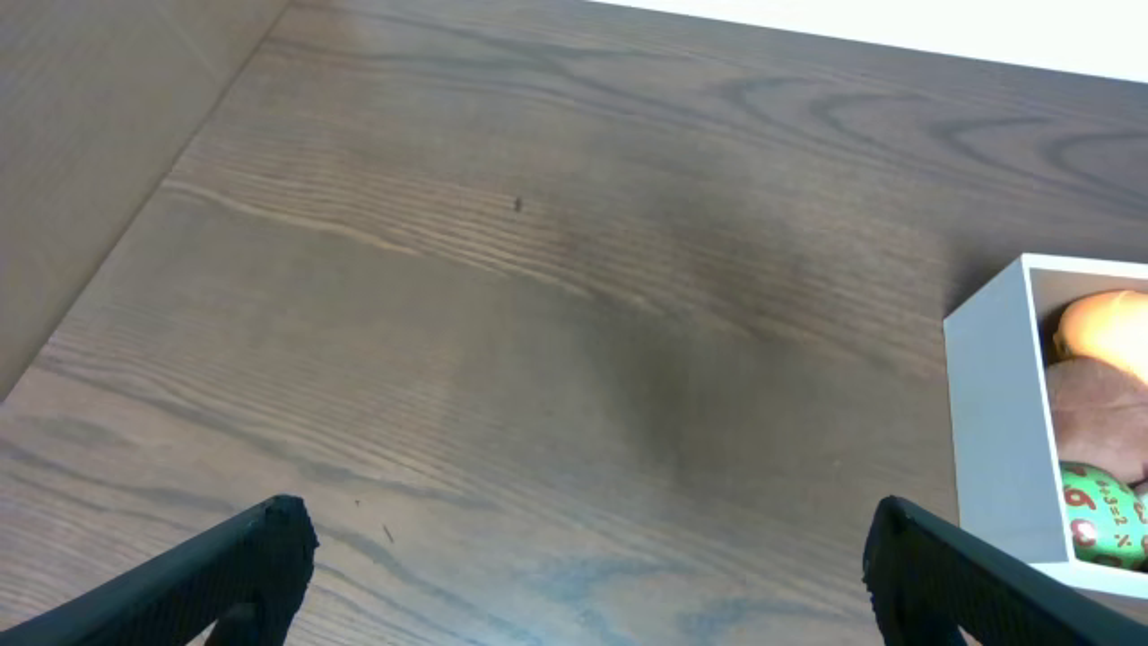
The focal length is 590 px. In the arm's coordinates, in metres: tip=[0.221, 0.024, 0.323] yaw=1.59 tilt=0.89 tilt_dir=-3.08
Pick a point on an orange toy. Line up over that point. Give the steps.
Orange toy: at (1102, 332)
Spot straight below the gripper: (600, 579)
Error right in the image ≈ 0.324 m
Error up in the image ≈ 0.145 m
Image right, in the arm's axes = (cos(yaw), sin(yaw)) = (cos(1.59), sin(1.59)) = (-0.019, 1.000)
Image up, in the arm's axes = (-sin(yaw), cos(yaw)) = (-1.000, -0.019)
Move = error right × image right + error up × image up = 0.324 × (-0.019, 1.000) + 0.145 × (-1.000, -0.019) = (-0.151, 0.321) m
Goal = tip + move = (0.221, 0.024) + (-0.151, 0.321) = (0.070, 0.345) m
Length of the move = √((-0.151)² + 0.321²) = 0.355 m
Already lined up (within 0.02 m)? 0.355 ≥ 0.02, so no
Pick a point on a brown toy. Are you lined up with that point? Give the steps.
Brown toy: at (1098, 397)
Spot straight below the gripper: (600, 579)
Error right in the image ≈ 0.300 m
Error up in the image ≈ 0.099 m
Image right, in the arm's axes = (cos(yaw), sin(yaw)) = (cos(1.59), sin(1.59)) = (-0.019, 1.000)
Image up, in the arm's axes = (-sin(yaw), cos(yaw)) = (-1.000, -0.019)
Move = error right × image right + error up × image up = 0.300 × (-0.019, 1.000) + 0.099 × (-1.000, -0.019) = (-0.105, 0.298) m
Goal = tip + move = (0.221, 0.024) + (-0.105, 0.298) = (0.116, 0.322) m
Length of the move = √((-0.105)² + 0.298²) = 0.316 m
Lined up (within 0.02 m)? 0.316 ≥ 0.02, so no
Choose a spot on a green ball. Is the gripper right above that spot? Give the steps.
Green ball: at (1105, 510)
Spot straight below the gripper: (600, 579)
Error right in the image ≈ 0.281 m
Error up in the image ≈ 0.035 m
Image right, in the arm's axes = (cos(yaw), sin(yaw)) = (cos(1.59), sin(1.59)) = (-0.019, 1.000)
Image up, in the arm's axes = (-sin(yaw), cos(yaw)) = (-1.000, -0.019)
Move = error right × image right + error up × image up = 0.281 × (-0.019, 1.000) + 0.035 × (-1.000, -0.019) = (-0.040, 0.280) m
Goal = tip + move = (0.221, 0.024) + (-0.040, 0.280) = (0.181, 0.304) m
Length of the move = √((-0.040)² + 0.280²) = 0.283 m
Lined up (within 0.02 m)? 0.283 ≥ 0.02, so no
